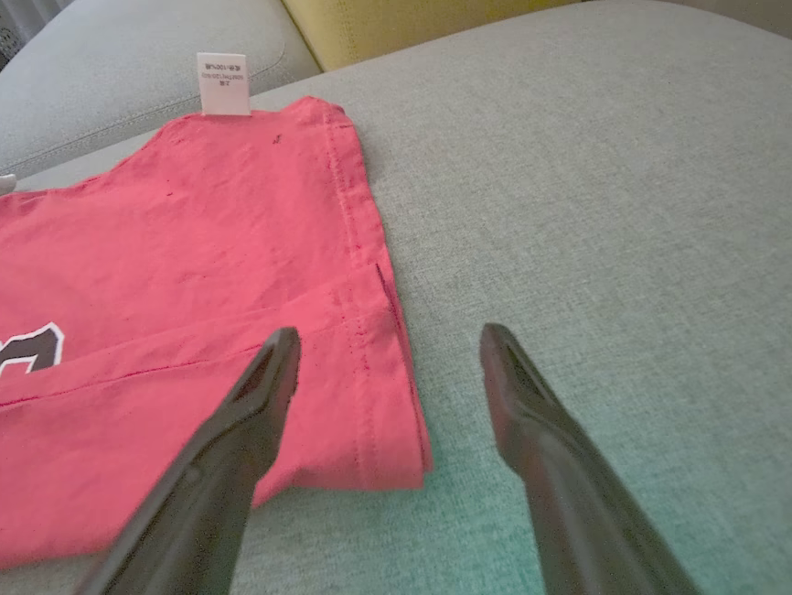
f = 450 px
### If this photo were printed and then turned round through a full circle, which side would the grey cushion at column 181, row 0 be on, right or left?
Left

### Because of the grey cushion at column 181, row 0, which side of the frame is the safe lane, left or right?
Right

